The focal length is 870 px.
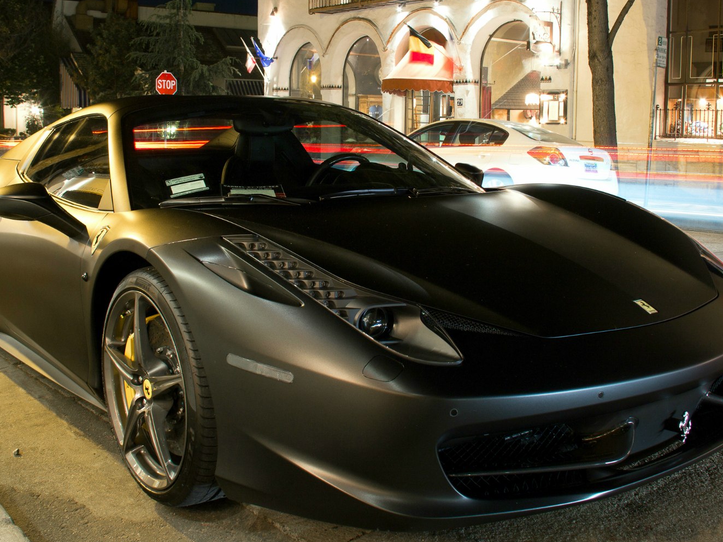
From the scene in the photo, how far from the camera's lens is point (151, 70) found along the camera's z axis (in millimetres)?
33327

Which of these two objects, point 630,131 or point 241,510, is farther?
point 630,131

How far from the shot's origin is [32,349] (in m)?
3.67

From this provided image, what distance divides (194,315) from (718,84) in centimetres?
1755

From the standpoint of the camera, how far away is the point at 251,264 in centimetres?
246

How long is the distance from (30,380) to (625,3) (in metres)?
16.7

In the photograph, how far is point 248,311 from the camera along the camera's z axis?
2.35 meters

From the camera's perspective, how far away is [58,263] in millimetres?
3275

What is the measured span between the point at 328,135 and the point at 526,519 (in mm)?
2182

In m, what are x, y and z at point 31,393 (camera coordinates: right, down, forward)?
(-1.52, 0.56, 3.99)

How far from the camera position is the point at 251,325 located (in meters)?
2.32

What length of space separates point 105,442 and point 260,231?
1.26m

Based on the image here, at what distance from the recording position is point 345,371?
6.99 ft

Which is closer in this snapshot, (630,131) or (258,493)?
(258,493)

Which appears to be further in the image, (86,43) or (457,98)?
(86,43)

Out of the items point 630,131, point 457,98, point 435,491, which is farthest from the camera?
point 457,98

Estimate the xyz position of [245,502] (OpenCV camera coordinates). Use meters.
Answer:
(-0.33, 0.65, 2.45)

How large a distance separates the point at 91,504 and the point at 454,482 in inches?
52.1

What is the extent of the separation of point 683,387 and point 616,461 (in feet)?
0.90

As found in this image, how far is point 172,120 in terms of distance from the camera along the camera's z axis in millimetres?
3462

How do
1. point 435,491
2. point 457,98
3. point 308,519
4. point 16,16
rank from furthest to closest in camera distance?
point 16,16 → point 457,98 → point 308,519 → point 435,491

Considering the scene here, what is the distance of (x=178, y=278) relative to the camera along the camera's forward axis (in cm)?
255

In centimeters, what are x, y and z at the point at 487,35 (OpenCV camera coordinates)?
(313, -586, 2147)
